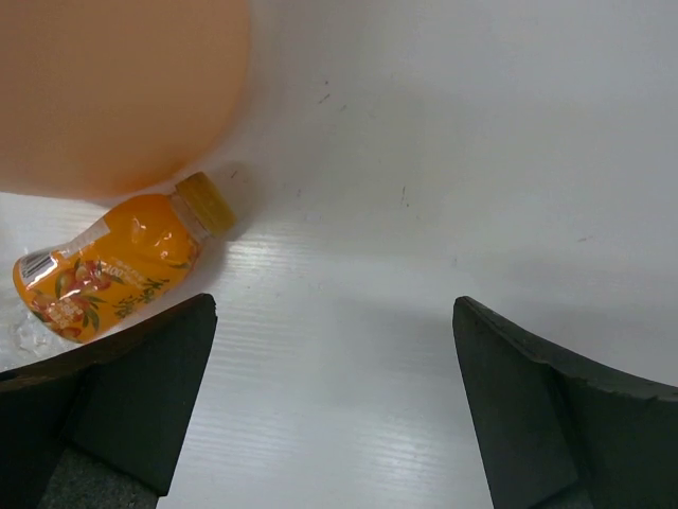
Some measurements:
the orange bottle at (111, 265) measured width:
5.5 centimeters
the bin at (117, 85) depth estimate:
16.4 centimeters
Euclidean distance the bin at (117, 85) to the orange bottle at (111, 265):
10.1 centimeters
